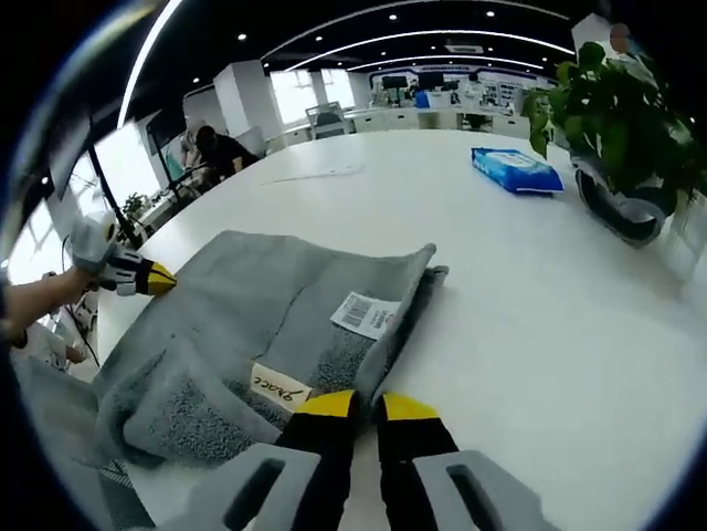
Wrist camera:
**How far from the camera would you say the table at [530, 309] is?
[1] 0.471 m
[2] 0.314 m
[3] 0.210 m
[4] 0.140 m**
[4]

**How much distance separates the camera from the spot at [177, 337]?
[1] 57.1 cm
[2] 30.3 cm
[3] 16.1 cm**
[3]

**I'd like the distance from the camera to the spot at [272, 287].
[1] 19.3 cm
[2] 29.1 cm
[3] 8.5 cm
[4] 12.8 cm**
[1]

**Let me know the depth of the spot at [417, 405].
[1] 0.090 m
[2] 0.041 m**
[1]

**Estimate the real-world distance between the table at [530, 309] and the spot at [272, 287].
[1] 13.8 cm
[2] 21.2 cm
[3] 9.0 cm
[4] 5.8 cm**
[2]

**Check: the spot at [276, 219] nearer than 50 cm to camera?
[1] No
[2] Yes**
[2]

